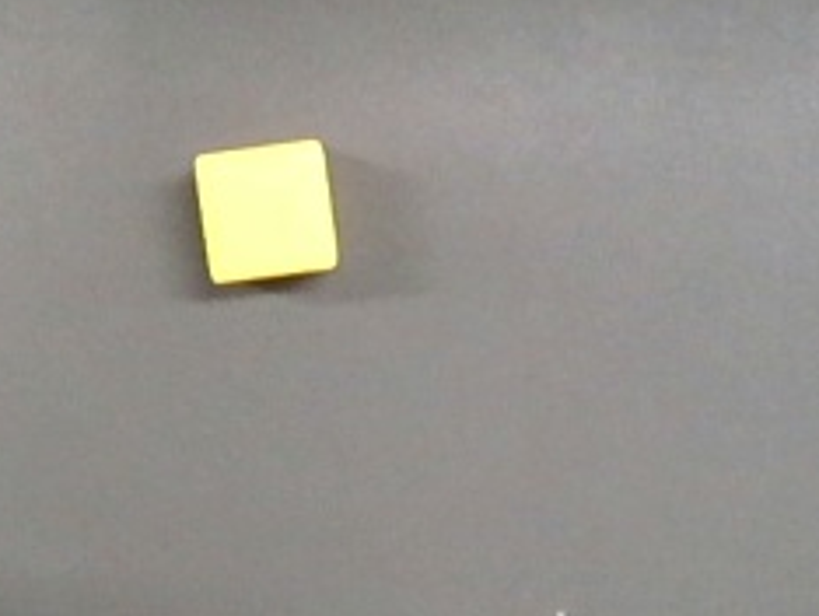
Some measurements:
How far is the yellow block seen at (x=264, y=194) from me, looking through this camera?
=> approximately 20.9 inches
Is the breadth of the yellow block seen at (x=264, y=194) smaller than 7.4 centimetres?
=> yes
